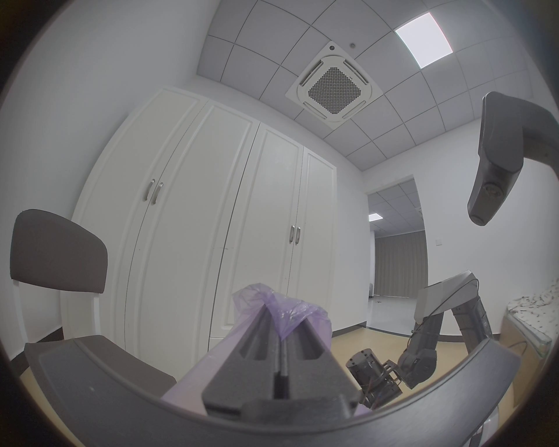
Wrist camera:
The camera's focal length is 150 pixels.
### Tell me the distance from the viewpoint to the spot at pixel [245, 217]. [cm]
Approximately 78.9cm.

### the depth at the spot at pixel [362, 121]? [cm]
Approximately 177.4cm.

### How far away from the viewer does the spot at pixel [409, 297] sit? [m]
Approximately 4.434m.

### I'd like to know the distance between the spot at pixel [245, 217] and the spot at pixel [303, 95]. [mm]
Approximately 1892mm.

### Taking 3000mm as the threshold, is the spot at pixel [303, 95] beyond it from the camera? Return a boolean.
False

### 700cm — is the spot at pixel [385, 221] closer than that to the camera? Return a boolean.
True

